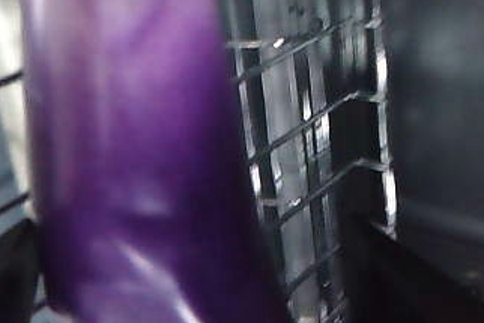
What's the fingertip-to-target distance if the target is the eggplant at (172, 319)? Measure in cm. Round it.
It's 2cm.
